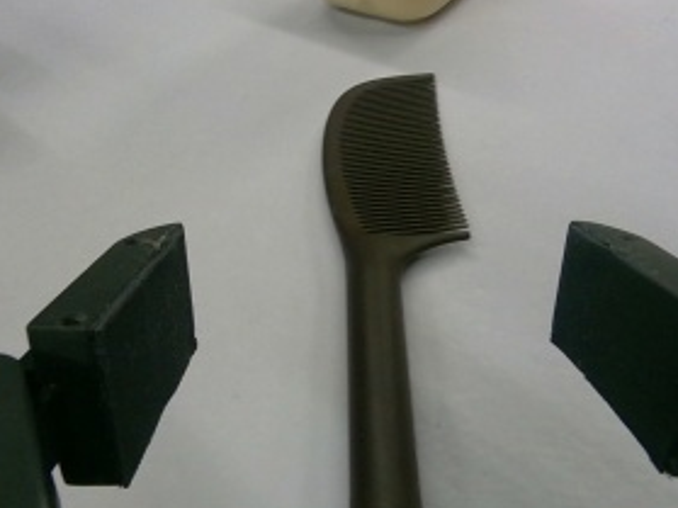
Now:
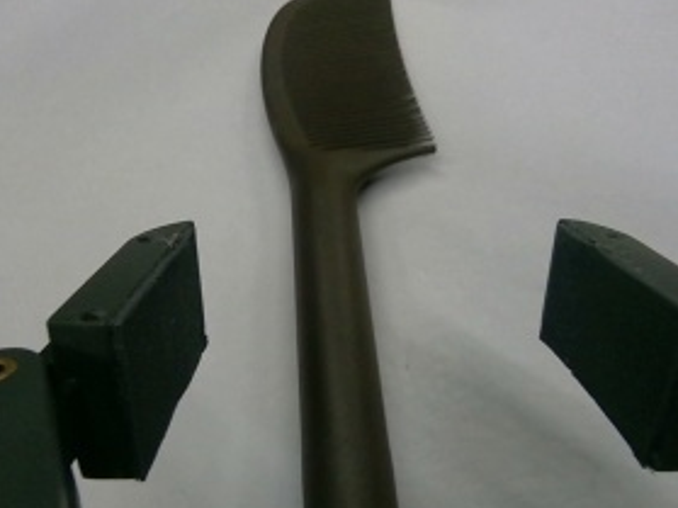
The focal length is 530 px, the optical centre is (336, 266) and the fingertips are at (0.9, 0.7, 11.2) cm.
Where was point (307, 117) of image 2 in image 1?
[359, 201]
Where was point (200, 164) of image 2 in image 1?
[267, 235]
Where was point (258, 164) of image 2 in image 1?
[318, 238]
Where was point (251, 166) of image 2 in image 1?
[310, 239]
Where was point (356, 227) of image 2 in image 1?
[399, 301]
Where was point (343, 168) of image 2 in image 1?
[389, 250]
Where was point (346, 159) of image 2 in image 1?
[392, 241]
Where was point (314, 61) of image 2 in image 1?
[368, 148]
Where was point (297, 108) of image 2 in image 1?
[351, 191]
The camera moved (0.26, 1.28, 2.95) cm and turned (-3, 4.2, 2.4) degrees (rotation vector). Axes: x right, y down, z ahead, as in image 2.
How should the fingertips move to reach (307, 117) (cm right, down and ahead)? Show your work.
Match in image 1: (359, 201)
Lens distortion: small
With the camera's turn undone = (359, 201) rotated by (3, -4.2, -2.4) degrees = (317, 173)
Disparity in y = 173 - 117 = 56 px
Pixels from centre = 173 - 266 = -93 px
Depth = (focal length * move down - pixels from centre * move ahead) / disparity = (530 * 1.28 - (-93) * 2.95) / 56 = (678.4 - (-274.35)) / 56 = 952.75 / 56 = 17.0 cm
Right of the camera = (x - centre x) * depth / focal length = (307 - 336) * 17.0 / 530 = -0.9 cm
Down from the camera = (y - centre y) * depth / focal length = (117 - 266) * 17.0 / 530 = -4.8 cm
From the fingertips = (right, down, depth) - fingertips = (-0.9, -4.8, 17.0) - (0.9, 0.7, 11.2) = (-1.8, -5.5, 5.8) cm
Between the fingers? no
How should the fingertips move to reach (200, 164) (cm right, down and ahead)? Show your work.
Match in image 1: (267, 235)
Lens distortion: small
With the camera's turn undone = (267, 235) rotated by (3, -4.2, -2.4) degrees = (225, 210)
Disparity in y = 210 - 164 = 46 px
Pixels from centre = 210 - 266 = -56 px
Depth = (focal length * move down - pixels from centre * move ahead) / disparity = (530 * 1.28 - (-56) * 2.95) / 46 = (678.4 - (-165.2)) / 46 = 843.6 / 46 = 18.3 cm
Right of the camera = (x - centre x) * depth / focal length = (200 - 336) * 18.3 / 530 = -4.7 cm
Down from the camera = (y - centre y) * depth / focal length = (164 - 266) * 18.3 / 530 = -3.5 cm
From the fingertips = (right, down, depth) - fingertips = (-4.7, -3.5, 18.3) - (0.9, 0.7, 11.2) = (-5.6, -4.2, 7.1) cm
Between the fingers? no
